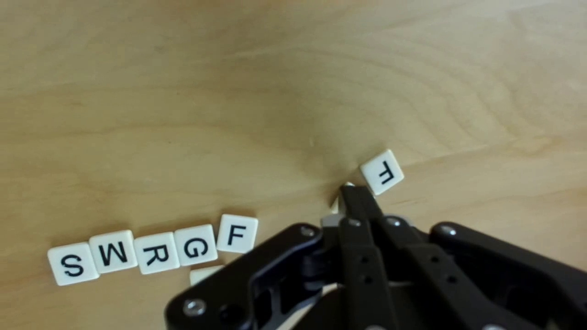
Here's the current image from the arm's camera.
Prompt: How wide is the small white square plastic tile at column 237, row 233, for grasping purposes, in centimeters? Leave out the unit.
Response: 1.8

